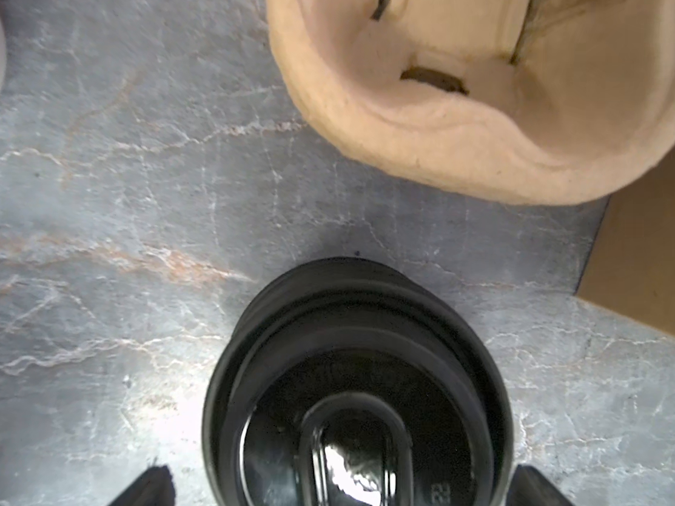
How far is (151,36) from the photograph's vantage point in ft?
0.451

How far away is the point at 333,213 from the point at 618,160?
0.287 ft

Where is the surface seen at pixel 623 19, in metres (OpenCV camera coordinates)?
(0.071, -0.054, 0.102)

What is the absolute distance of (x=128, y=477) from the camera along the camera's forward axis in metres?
0.156

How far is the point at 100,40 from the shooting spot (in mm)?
136

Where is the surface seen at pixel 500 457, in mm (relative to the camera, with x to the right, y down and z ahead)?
(45, 53, 112)

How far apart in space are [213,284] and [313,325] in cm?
6.4

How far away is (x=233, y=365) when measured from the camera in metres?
0.107

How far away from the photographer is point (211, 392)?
107 mm

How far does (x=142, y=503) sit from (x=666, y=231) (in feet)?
0.540

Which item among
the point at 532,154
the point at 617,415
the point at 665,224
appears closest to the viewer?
the point at 532,154

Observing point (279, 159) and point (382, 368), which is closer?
point (382, 368)

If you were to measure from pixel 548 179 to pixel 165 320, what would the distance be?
13.1cm

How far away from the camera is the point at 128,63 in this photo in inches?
5.42

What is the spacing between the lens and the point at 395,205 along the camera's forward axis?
15.4cm

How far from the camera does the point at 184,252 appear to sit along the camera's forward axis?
14.8 centimetres

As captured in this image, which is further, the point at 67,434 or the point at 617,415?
the point at 617,415

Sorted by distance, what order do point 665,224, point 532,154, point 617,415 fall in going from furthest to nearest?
point 617,415 → point 665,224 → point 532,154

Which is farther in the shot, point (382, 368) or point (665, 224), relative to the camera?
point (665, 224)

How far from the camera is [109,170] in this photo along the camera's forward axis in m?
0.141

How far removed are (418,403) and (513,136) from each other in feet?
0.209

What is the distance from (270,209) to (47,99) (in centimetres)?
8.0

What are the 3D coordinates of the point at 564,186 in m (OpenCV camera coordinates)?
(0.053, -0.014, 0.096)
